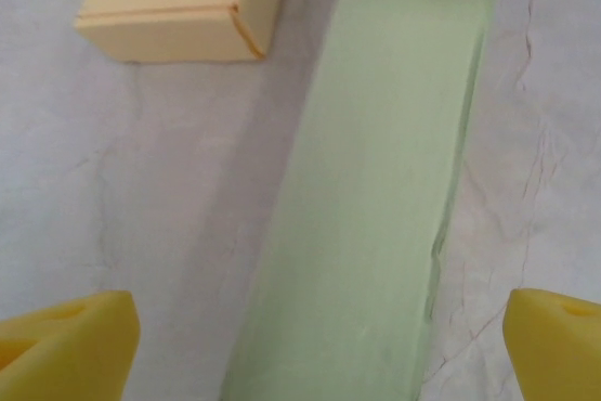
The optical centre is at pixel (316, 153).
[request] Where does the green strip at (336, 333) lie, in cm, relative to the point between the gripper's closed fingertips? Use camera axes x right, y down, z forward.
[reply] 0.3, 0.2, -0.5
